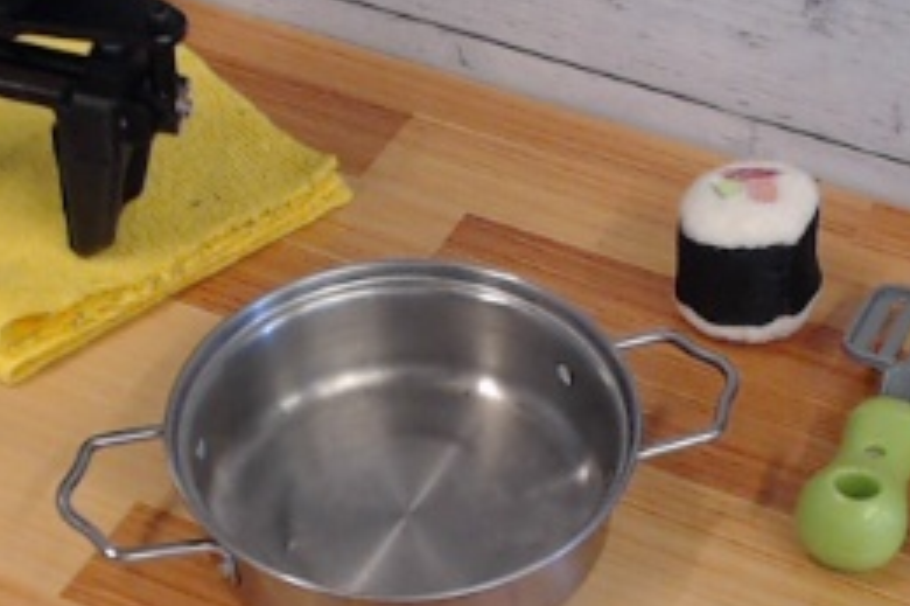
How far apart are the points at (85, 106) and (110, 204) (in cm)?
3.0
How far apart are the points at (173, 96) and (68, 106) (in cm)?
2.4
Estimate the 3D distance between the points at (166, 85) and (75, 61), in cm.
2.4
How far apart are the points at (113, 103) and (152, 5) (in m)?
0.024
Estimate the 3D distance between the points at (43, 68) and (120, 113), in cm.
2.3
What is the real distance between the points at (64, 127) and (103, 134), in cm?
0.9
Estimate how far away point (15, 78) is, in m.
0.493
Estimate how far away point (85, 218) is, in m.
0.509
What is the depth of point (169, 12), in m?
0.478
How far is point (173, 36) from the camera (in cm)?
47.4
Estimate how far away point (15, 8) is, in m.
0.476
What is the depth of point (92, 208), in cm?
50.5
